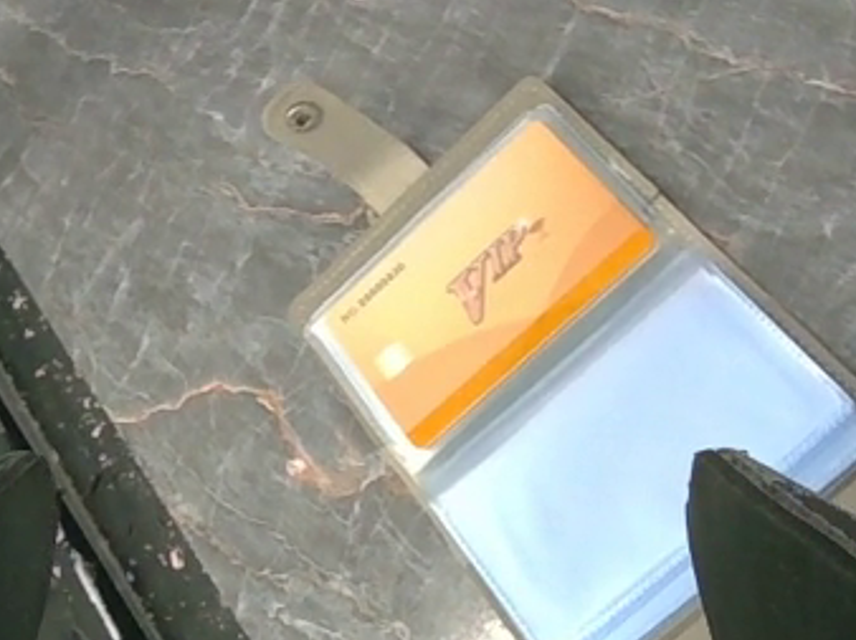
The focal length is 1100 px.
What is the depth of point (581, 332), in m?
0.286
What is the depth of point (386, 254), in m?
0.322
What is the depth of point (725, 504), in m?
0.135
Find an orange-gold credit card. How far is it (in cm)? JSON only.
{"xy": [530, 241], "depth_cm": 30.0}
